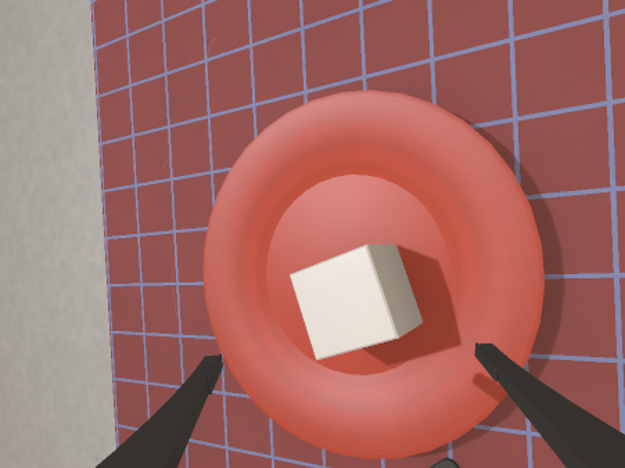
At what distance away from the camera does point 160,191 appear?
37.0 cm

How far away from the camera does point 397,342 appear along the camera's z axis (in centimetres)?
26.1

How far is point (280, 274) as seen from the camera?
30.5 cm

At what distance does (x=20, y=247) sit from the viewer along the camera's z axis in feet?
6.654

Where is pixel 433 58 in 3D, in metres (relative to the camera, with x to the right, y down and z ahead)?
(0.073, -0.104, 0.260)

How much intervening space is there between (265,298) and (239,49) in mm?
188

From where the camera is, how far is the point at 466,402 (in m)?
0.230

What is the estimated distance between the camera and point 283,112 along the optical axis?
0.311 m

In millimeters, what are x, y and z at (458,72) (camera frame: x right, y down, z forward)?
(86, -94, 253)

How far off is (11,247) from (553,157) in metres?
2.403

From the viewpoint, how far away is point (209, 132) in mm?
344

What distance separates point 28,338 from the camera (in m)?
1.994
